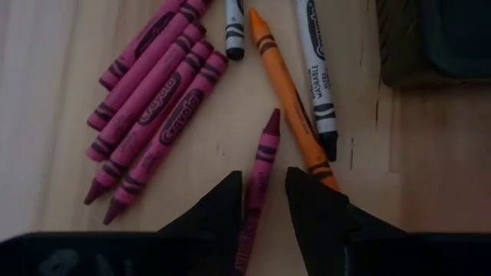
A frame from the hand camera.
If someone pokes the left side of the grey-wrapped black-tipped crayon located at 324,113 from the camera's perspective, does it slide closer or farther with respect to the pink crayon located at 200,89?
farther
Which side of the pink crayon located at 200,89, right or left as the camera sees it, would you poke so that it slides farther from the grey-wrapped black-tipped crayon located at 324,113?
right
